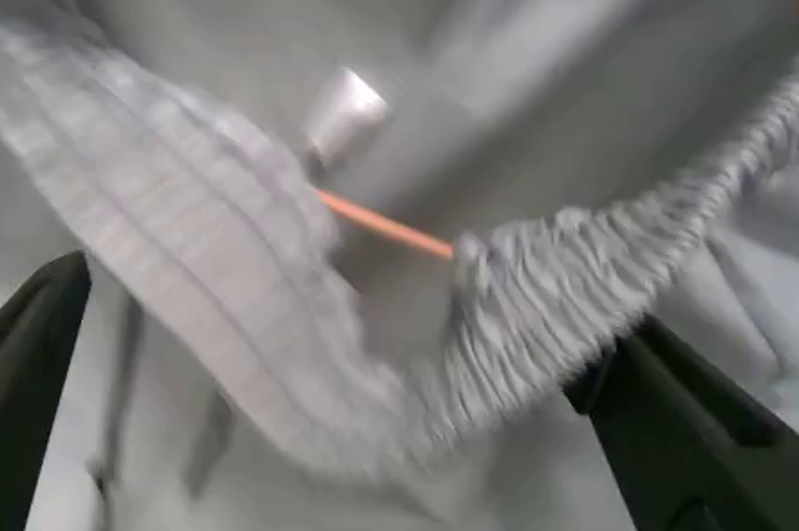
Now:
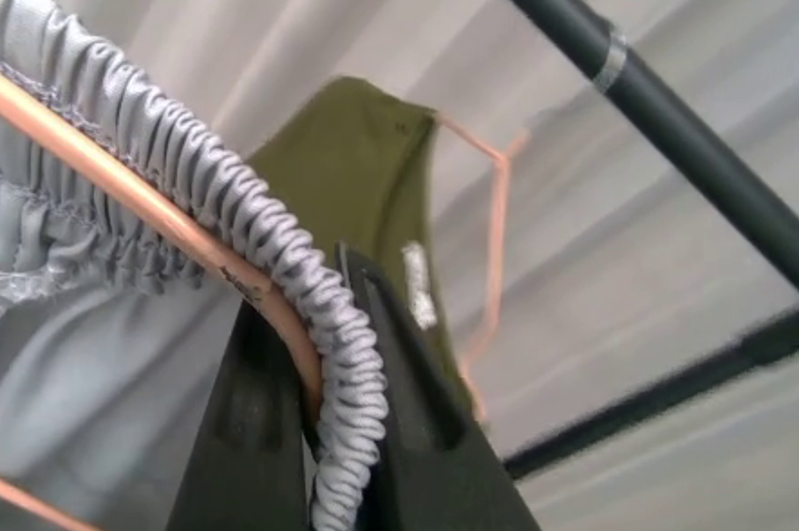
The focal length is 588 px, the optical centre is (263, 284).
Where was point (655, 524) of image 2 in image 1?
out of view
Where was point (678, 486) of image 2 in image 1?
out of view
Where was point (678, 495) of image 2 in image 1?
out of view
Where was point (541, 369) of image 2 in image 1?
out of view
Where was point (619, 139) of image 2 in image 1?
out of view
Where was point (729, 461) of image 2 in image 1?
out of view
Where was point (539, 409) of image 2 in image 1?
out of view
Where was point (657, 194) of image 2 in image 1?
out of view
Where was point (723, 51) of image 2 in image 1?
out of view
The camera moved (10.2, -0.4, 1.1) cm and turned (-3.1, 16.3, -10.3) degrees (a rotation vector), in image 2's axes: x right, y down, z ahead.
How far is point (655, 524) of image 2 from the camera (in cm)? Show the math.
Same point in image 1: out of view, so can't triangulate
Depth by eye ≈ 113.8 cm
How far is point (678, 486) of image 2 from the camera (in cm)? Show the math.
Same point in image 1: out of view, so can't triangulate
Depth by eye ≈ 108.6 cm
